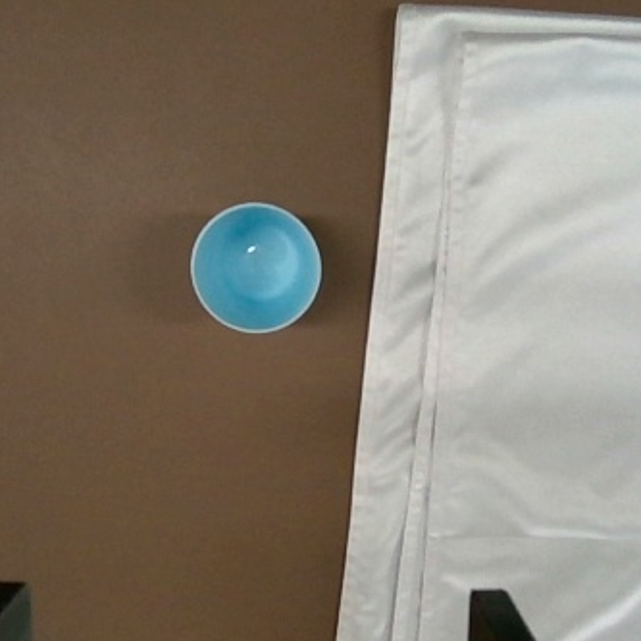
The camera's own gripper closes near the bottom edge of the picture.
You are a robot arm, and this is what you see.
Measured along the approach axis, the fingertips are short of the blue cup @ (256, 270) by 36.2 centimetres.
In the tool frame, the up-or-down offset from the tool line to the blue cup @ (256, 270) is 8.0 centimetres up.
